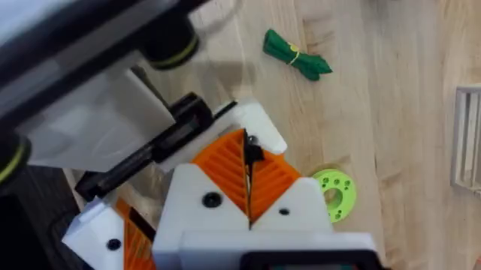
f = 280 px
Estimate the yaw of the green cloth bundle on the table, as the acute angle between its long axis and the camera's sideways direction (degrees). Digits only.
28

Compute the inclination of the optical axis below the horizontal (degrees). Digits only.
73

